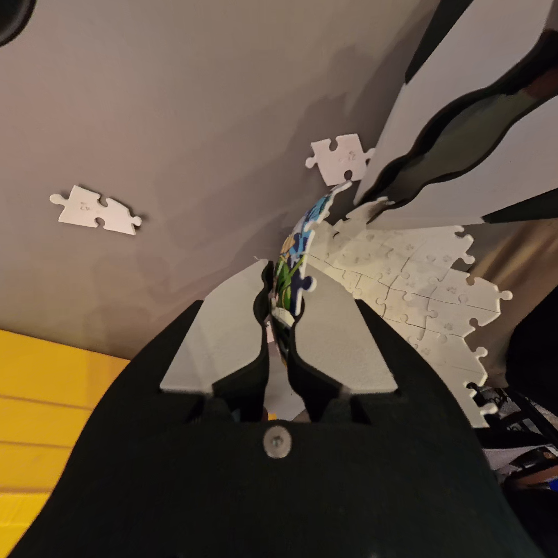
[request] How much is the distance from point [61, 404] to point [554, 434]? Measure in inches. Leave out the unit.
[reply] 75.0
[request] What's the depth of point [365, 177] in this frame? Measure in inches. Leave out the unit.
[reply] 5.1
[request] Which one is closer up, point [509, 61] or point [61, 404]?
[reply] point [509, 61]
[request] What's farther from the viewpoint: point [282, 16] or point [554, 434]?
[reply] point [554, 434]
